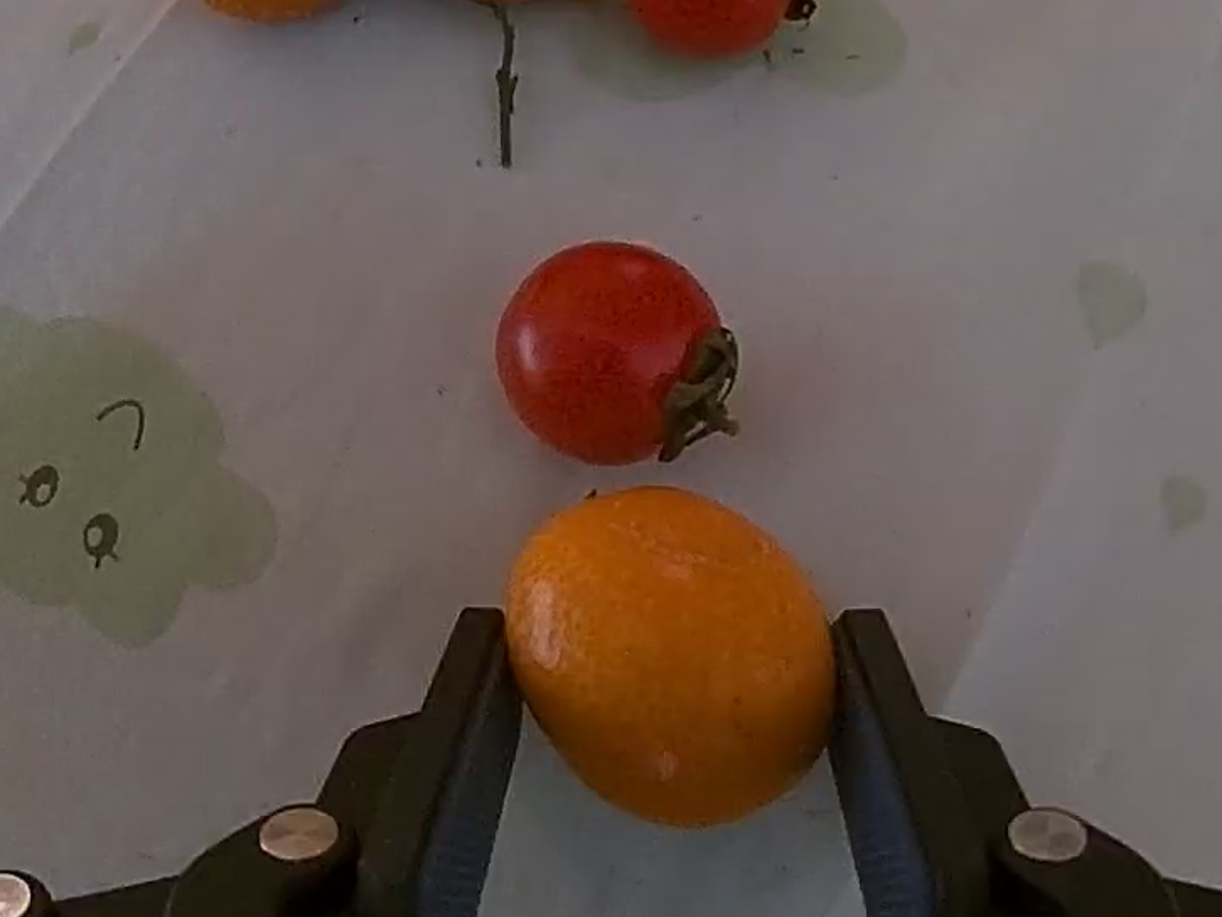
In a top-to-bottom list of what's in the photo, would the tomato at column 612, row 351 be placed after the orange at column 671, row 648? no
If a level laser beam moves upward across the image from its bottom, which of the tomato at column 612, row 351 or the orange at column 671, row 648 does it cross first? the orange
